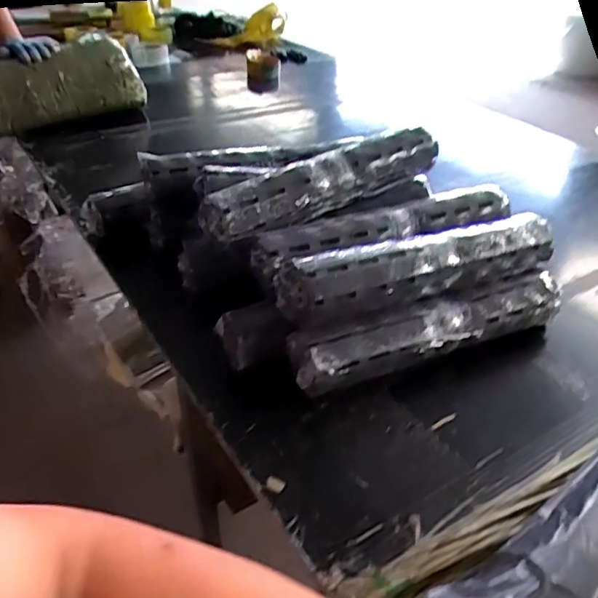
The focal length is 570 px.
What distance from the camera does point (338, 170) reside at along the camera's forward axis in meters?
0.845

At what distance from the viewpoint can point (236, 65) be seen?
8.030 feet

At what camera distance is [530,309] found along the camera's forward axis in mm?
786

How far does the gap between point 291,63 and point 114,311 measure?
138.7 centimetres

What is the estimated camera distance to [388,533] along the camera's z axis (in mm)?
555

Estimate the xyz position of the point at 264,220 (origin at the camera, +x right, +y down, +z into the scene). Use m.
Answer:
(-0.048, -0.108, 0.779)

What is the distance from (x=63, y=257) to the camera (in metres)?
1.813

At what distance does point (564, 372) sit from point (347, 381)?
0.301 meters

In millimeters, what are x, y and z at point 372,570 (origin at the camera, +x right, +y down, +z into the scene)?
(68, 251, 522)

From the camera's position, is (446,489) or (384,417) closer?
(446,489)

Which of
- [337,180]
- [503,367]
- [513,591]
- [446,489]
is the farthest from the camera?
[337,180]

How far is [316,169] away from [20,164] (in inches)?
47.77

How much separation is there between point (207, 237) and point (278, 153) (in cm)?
24.4

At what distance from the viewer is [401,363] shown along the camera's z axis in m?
0.728

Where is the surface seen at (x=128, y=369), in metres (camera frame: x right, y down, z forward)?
(-0.424, 0.174, 1.406)

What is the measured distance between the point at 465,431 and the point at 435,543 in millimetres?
158

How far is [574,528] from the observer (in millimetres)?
491

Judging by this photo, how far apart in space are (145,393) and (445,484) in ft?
2.959

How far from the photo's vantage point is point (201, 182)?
88.9 cm

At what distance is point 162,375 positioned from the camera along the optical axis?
52.49 inches

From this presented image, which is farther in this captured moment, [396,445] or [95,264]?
[95,264]

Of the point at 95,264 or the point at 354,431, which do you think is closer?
the point at 354,431

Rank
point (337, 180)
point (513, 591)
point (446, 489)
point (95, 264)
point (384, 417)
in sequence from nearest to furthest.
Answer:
point (513, 591) < point (446, 489) < point (384, 417) < point (337, 180) < point (95, 264)
